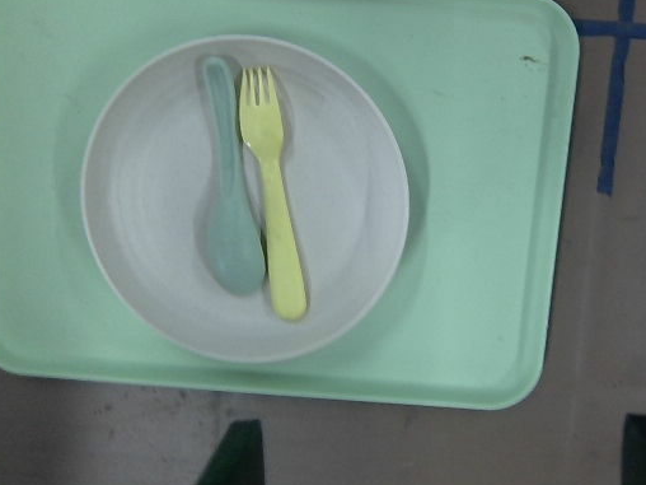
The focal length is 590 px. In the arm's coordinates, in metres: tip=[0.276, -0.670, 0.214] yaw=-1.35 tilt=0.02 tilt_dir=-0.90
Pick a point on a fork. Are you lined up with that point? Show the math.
Fork: at (261, 119)
Where the gripper would land: (411, 273)
Error right in the picture ~ -0.090 m
Error up in the picture ~ 0.101 m
Picture right, in the arm's axes = (cos(yaw), sin(yaw)) = (cos(-1.35), sin(-1.35)) = (0.219, -0.976)
Picture up, in the arm's axes = (-sin(yaw), cos(yaw)) = (0.976, 0.219)
Move = error right * picture right + error up * picture up = -0.090 * (0.219, -0.976) + 0.101 * (0.976, 0.219) = (0.079, 0.110) m
Goal = tip + move = (0.276, -0.670) + (0.079, 0.110) = (0.355, -0.560) m
Distance to move = sqrt(0.079**2 + 0.110**2) = 0.135 m
Lined up (within 0.02 m)? 0.135 >= 0.02, so no
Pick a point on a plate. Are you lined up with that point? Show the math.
Plate: at (148, 157)
Where the gripper would land: (411, 273)
Error right in the picture ~ -0.165 m
Error up in the picture ~ 0.080 m
Picture right, in the arm's axes = (cos(yaw), sin(yaw)) = (cos(-1.35), sin(-1.35)) = (0.219, -0.976)
Picture up, in the arm's axes = (-sin(yaw), cos(yaw)) = (0.976, 0.219)
Move = error right * picture right + error up * picture up = -0.165 * (0.219, -0.976) + 0.080 * (0.976, 0.219) = (0.042, 0.179) m
Goal = tip + move = (0.276, -0.670) + (0.042, 0.179) = (0.318, -0.491) m
Distance to move = sqrt(0.042**2 + 0.179**2) = 0.184 m
Lined up (within 0.02 m)? 0.184 >= 0.02, so no
